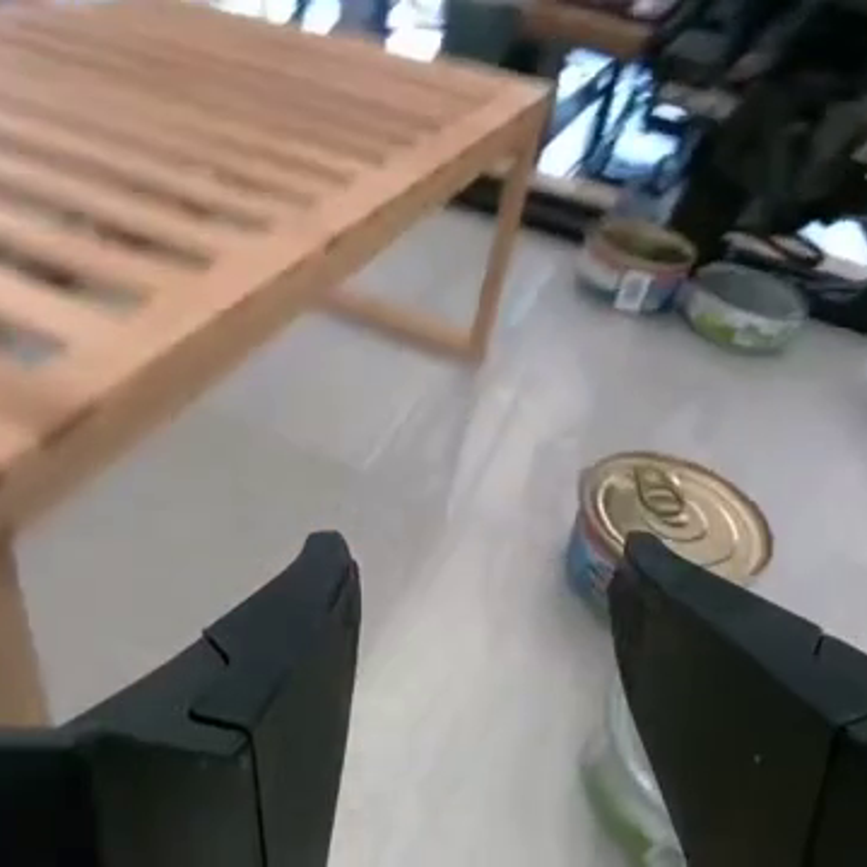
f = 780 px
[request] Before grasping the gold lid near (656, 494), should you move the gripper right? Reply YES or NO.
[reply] YES
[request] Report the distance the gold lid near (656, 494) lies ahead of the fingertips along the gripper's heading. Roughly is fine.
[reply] around 0.24 metres
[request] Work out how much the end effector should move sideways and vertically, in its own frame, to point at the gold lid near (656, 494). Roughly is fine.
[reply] 0.10 metres right; 0.09 metres down
